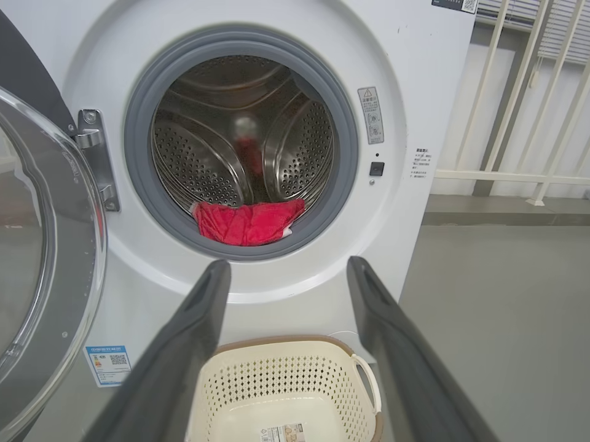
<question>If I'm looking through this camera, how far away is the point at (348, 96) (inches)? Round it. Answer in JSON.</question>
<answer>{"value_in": 17}</answer>
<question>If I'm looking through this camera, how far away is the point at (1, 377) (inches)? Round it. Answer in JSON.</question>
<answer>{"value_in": 10}</answer>
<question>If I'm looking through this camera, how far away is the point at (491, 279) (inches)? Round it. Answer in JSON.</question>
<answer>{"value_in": 43}</answer>
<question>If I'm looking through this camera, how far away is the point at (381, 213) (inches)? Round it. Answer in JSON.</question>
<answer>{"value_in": 20}</answer>
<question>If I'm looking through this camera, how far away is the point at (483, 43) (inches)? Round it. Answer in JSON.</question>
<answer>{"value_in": 54}</answer>
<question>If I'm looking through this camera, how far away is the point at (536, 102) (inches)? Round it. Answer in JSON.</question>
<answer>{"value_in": 61}</answer>
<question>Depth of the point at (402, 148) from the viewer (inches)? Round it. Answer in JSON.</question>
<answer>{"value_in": 18}</answer>
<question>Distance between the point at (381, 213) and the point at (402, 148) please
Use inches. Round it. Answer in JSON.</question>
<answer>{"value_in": 4}</answer>
